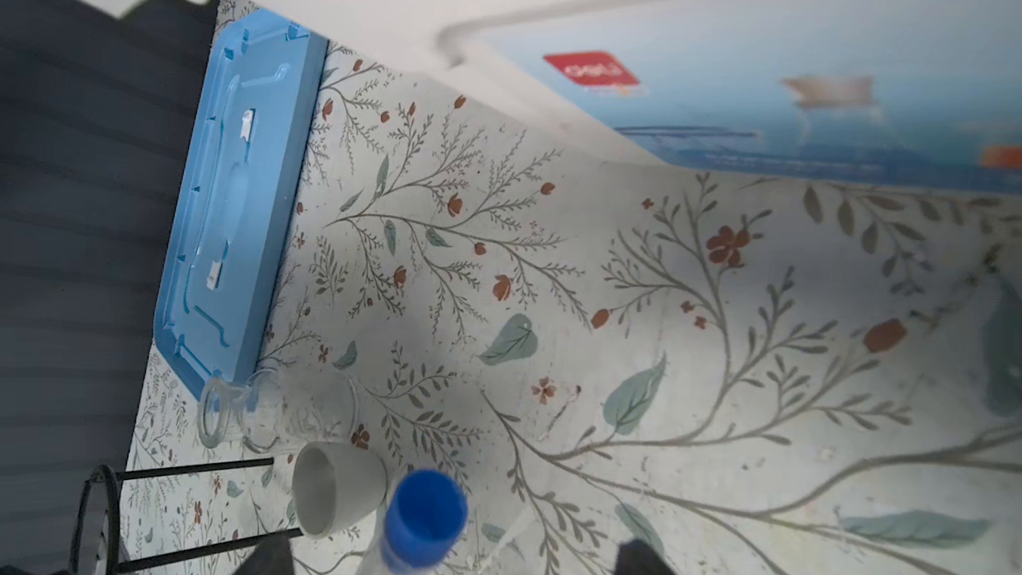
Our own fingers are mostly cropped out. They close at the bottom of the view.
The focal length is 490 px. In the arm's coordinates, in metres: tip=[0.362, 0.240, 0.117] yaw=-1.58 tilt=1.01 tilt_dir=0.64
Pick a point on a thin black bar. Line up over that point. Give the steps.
Thin black bar: pixel (221, 549)
Spot straight below the gripper: (659, 506)
Offset right in the image ≈ -0.223 m
Offset up in the image ≈ -0.033 m
Image right, in the arm's axes = (cos(yaw), sin(yaw)) = (cos(-1.58), sin(-1.58)) = (-0.009, -1.000)
Image up, in the arm's axes = (-sin(yaw), cos(yaw)) = (1.000, -0.009)
Move = offset right × image right + offset up × image up = -0.223 × (-0.009, -1.000) + (-0.033) × (1.000, -0.009) = (-0.031, 0.223) m
Goal = tip + move = (0.362, 0.240) + (-0.031, 0.223) = (0.331, 0.463) m
Length of the move = √((-0.031)² + 0.223²) = 0.225 m
Lined up before moving (within 0.02 m)? 0.225 ≥ 0.02, so no
